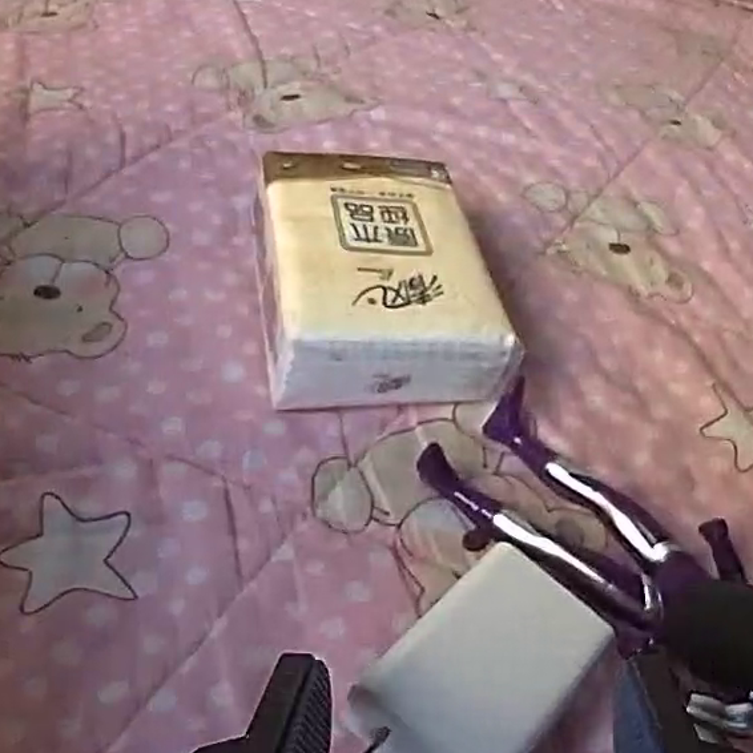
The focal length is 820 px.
> the white box at [382, 305] broader than 90 millimetres
True or false?
False
